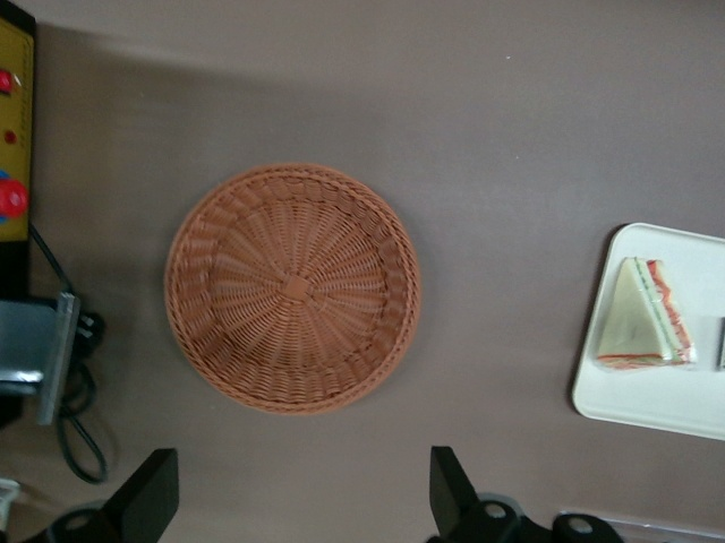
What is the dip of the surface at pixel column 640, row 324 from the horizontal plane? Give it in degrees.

90°.

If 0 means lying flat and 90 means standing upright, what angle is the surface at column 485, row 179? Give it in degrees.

0°.

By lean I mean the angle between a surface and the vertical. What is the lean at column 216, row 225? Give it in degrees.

43°.

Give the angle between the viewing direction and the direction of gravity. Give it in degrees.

5°.

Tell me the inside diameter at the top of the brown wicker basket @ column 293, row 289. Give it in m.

0.270 m.

